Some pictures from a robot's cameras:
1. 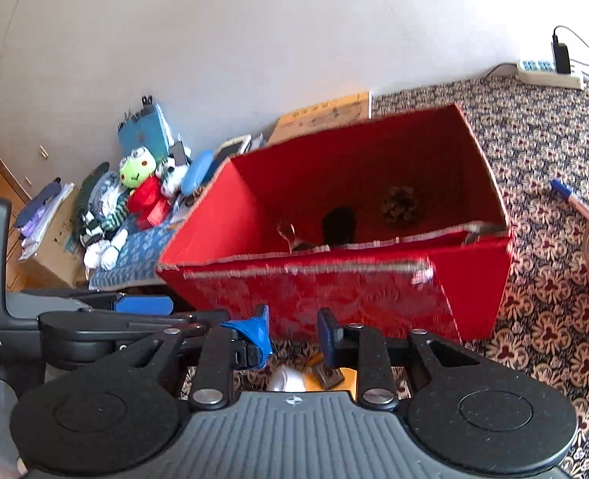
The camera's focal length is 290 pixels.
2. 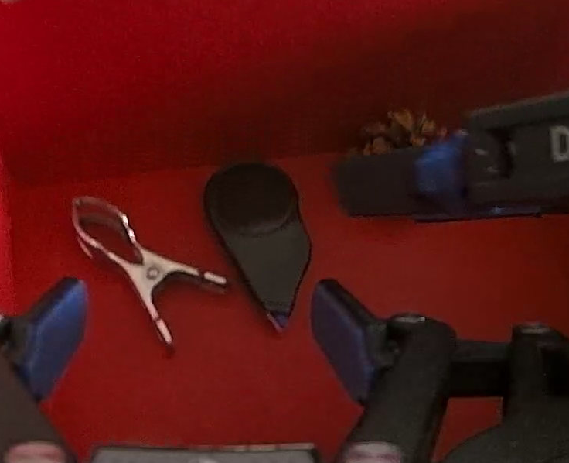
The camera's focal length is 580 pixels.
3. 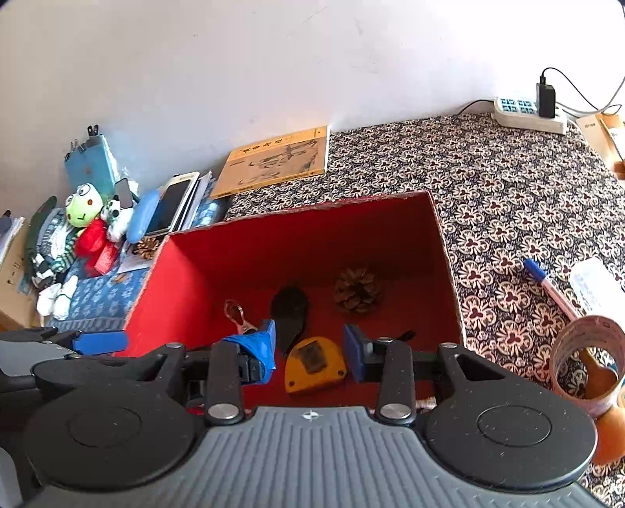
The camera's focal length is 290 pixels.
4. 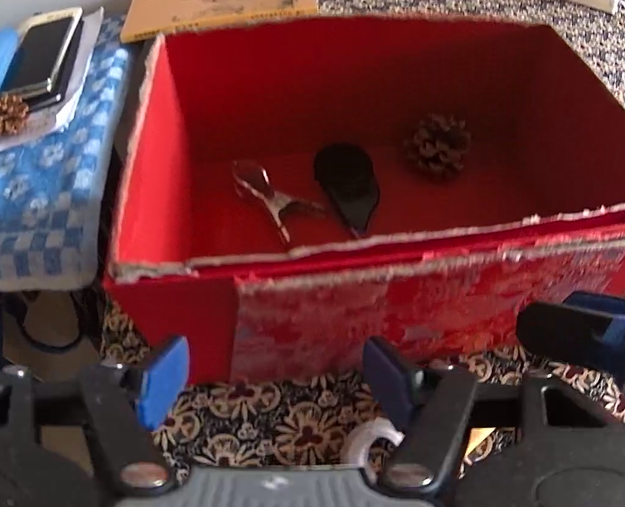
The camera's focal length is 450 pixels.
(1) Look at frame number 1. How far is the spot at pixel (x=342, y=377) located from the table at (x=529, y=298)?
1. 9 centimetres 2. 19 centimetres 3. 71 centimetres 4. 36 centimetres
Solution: 2.
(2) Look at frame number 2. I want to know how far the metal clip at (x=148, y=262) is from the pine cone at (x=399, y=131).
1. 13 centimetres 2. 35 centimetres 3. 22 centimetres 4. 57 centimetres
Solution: 1.
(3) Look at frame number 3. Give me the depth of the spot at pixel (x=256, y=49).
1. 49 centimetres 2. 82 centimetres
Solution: 1.
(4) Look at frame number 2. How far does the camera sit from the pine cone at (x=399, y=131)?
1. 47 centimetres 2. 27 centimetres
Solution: 2.
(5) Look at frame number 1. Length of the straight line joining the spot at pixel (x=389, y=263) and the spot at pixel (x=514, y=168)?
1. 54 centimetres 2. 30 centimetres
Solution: 2.
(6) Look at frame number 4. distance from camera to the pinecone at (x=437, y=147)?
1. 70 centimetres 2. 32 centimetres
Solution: 2.
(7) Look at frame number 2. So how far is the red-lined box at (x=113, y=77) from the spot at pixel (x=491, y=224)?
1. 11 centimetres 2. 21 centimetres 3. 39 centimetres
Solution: 2.
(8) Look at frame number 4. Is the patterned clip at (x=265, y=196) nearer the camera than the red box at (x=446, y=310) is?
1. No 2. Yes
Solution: 1.
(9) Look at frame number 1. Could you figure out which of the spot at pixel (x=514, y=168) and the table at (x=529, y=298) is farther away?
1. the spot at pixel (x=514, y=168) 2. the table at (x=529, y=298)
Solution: 1.
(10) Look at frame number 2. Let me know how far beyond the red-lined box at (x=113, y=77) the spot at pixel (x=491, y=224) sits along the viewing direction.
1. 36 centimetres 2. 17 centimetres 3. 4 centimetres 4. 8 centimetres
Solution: 4.
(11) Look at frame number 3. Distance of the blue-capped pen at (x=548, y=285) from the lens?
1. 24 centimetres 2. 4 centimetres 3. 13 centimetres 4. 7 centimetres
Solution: 1.
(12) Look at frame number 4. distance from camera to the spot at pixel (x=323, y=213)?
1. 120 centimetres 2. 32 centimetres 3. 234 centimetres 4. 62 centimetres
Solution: 2.
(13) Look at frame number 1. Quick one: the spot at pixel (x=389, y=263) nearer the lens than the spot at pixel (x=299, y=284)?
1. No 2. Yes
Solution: 2.
